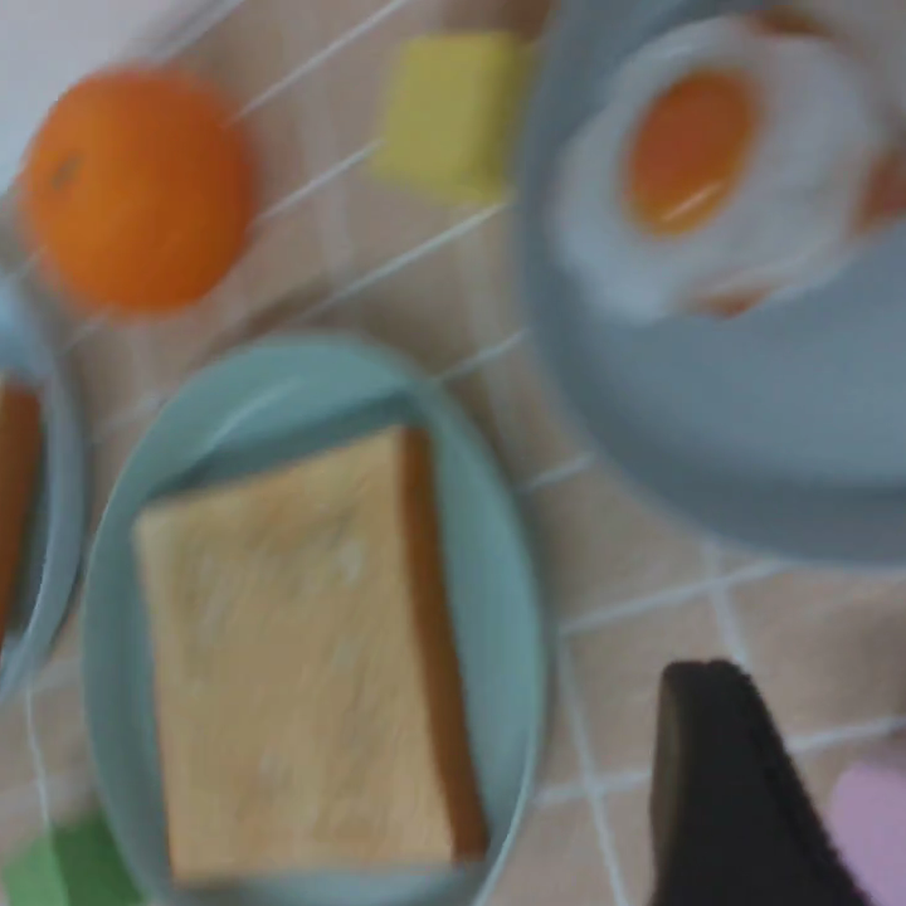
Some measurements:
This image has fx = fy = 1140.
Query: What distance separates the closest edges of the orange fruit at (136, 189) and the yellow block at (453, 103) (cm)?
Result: 8.2 centimetres
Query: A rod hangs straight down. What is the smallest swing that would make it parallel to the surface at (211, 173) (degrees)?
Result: 2 deg
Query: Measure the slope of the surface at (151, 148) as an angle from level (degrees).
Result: 67 deg
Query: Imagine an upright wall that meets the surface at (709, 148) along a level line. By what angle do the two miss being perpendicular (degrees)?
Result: 3 deg
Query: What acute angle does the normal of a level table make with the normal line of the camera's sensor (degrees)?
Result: 36 deg
